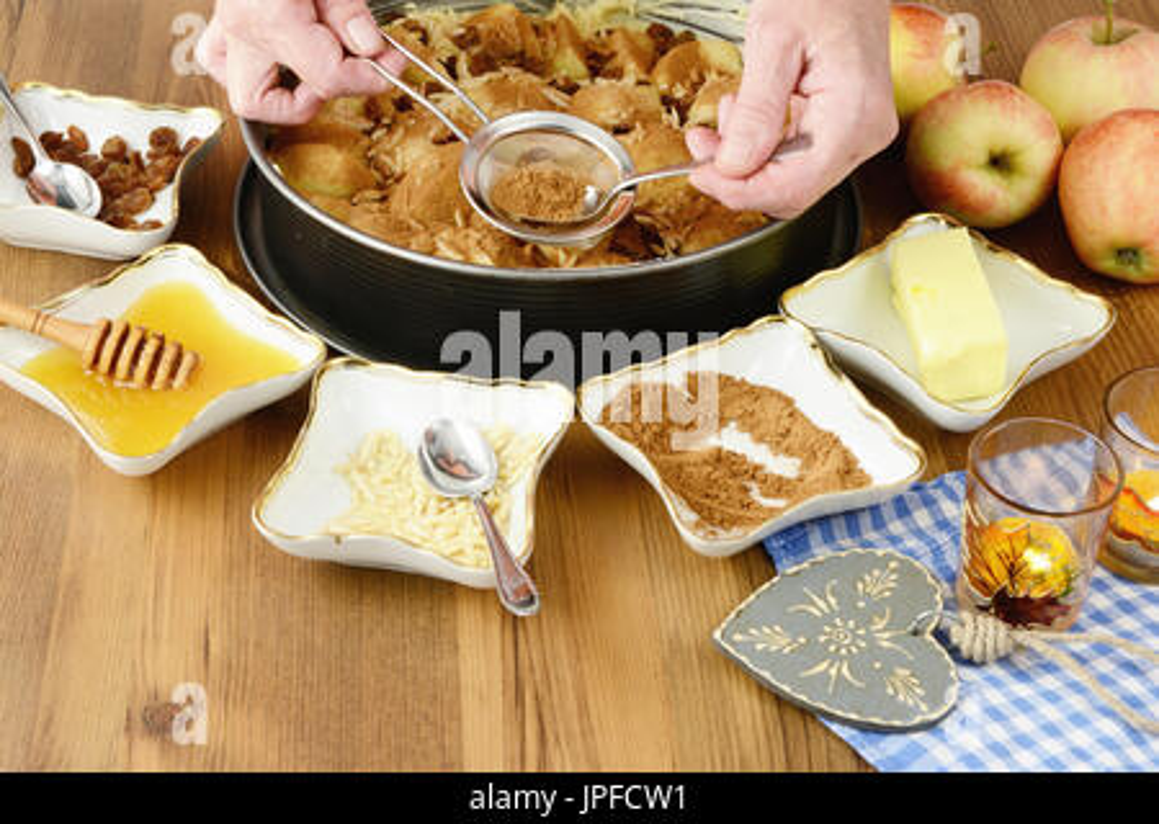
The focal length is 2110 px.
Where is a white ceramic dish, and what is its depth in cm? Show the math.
Pixel: (812, 397)
Endpoints: (580, 387), (923, 451)
Span in pixels = sqrt((923 - 580)^2 + (451 - 387)^2) = 349 px
True span ≈ 14.7 cm
Distance = focal length * true span / span in pixels = 2110 * 14.7 / 349 = 88.9 cm
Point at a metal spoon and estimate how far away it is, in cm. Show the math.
Pixel: (472, 480)
Endpoints: (439, 421), (529, 614)
Span in pixels = sqrt((529 - 439)^2 + (614 - 421)^2) = 213 px
True span ≈ 8.6 cm
Distance = focal length * true span / span in pixels = 2110 * 8.6 / 213 = 85.2 cm
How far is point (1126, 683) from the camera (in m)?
0.809
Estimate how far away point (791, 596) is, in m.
0.825
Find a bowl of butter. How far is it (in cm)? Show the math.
Pixel: (949, 320)
Endpoints: (781, 302), (1103, 336)
Span in pixels = sqrt((1103 - 781)^2 + (336 - 302)^2) = 324 px
True span ≈ 14.1 cm
Distance = focal length * true span / span in pixels = 2110 * 14.1 / 324 = 91.8 cm
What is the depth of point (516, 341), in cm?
89.4
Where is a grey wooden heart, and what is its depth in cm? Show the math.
Pixel: (848, 639)
Endpoints: (735, 611), (956, 670)
Span in pixels = sqrt((956 - 735)^2 + (670 - 611)^2) = 229 px
True span ≈ 8.8 cm
Distance = focal length * true span / span in pixels = 2110 * 8.8 / 229 = 81.1 cm
